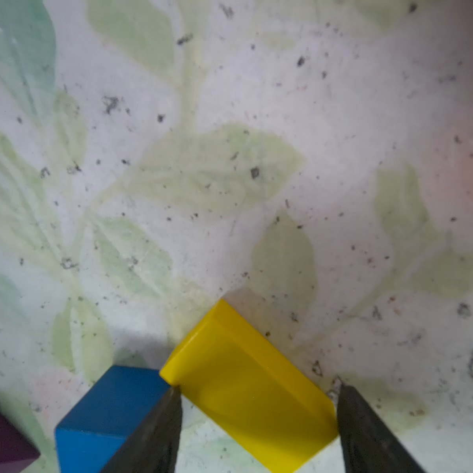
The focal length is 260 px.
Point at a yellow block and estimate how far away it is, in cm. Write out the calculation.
Location: (237, 378)
Opposite edges: (188, 334), (316, 453)
Span in the image = √((316 − 188)² + (453 − 334)²) = 175 px
Real span ≈ 6.1 cm
Distance = focal length × real span ÷ span in the image = 260 × 6.1 ÷ 175 = 9.1 cm
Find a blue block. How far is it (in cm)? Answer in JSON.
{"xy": [119, 401], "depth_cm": 9.6}
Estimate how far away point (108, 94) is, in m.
0.088
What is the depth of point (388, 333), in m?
0.098
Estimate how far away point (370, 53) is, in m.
0.079
